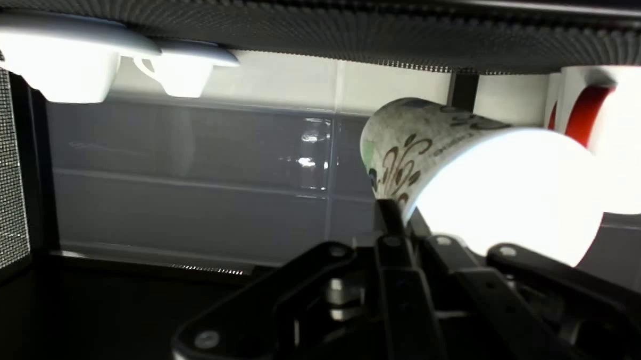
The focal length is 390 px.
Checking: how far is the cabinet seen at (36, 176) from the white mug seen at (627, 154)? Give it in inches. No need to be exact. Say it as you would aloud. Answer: Twenty-five inches
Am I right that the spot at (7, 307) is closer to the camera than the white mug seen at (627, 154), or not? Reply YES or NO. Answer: NO
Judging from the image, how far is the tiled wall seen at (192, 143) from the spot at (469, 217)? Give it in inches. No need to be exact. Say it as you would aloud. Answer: Fifteen inches
